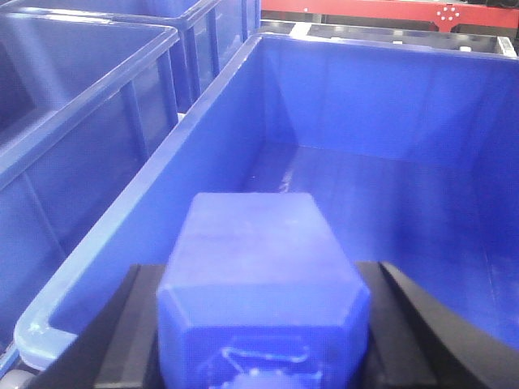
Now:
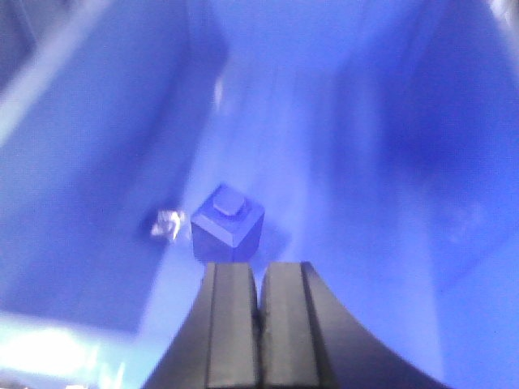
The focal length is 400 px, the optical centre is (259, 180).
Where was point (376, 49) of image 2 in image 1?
[436, 141]
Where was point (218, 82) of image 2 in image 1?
[288, 167]
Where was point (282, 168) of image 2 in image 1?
[346, 247]
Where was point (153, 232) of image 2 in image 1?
hidden
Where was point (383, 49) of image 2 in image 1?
[443, 141]
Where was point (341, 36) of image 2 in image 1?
[402, 130]
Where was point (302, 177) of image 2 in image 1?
[365, 256]
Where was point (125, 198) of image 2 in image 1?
hidden
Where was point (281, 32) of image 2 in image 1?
[347, 125]
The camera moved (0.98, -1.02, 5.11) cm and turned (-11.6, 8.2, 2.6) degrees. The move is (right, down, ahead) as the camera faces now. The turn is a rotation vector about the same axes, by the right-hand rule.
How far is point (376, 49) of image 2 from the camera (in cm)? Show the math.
Same point in image 1: (436, 141)
Lens distortion: small
With the camera's turn undone = (436, 141) rotated by (11.6, -8.2, -2.6) degrees = (373, 54)
Parallax in y = 54 - 49 = 5 px, too small to triangulate
Depth: about 53.7 cm
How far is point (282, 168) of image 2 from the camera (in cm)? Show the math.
Same point in image 1: (346, 247)
Lens distortion: small
With the camera's turn undone = (346, 247) rotated by (11.6, -8.2, -2.6) degrees = (288, 162)
Parallax in x = 288 - 282 = 6 px, too small to triangulate
Depth: about 45.1 cm
